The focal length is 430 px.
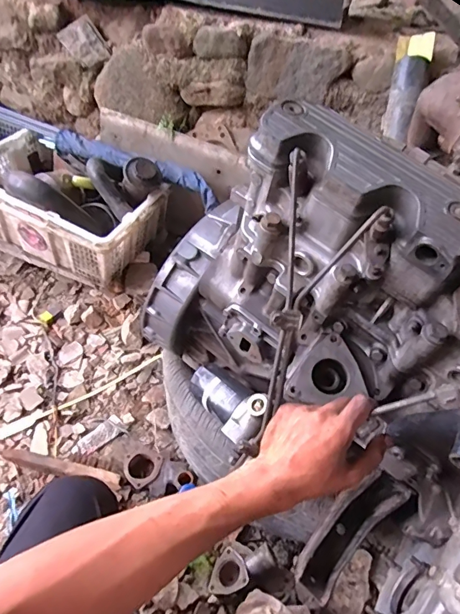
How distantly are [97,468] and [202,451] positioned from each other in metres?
0.22

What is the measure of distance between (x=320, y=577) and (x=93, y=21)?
1.44 meters

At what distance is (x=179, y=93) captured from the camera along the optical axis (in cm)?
114.1

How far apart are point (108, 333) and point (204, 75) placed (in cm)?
71.1

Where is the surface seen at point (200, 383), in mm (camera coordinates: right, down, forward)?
(-49, 126, 706)

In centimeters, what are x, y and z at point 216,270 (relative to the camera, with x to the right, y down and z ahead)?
(-2.0, -5.4, 62.8)

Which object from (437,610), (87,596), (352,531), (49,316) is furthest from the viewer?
(49,316)

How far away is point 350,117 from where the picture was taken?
1.04 meters

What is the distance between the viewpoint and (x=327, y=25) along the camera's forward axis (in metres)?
1.01

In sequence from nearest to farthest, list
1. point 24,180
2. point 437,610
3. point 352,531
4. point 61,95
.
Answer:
point 437,610 → point 352,531 → point 24,180 → point 61,95

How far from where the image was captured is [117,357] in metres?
1.06

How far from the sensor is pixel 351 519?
697 millimetres

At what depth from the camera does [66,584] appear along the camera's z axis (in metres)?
0.30

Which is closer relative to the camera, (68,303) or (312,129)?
(312,129)

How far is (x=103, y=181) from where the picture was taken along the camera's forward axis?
42.66 inches

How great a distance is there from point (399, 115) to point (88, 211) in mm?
770

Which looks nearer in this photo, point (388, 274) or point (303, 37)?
point (388, 274)

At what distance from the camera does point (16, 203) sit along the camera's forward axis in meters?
1.03

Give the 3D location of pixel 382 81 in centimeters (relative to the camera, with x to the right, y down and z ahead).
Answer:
(35.2, -52.1, 98.4)

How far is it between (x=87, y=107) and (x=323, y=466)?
4.098 feet

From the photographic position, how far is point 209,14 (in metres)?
1.06

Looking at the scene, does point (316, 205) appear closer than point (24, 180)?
Yes

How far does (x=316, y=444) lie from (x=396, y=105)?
82.0 cm
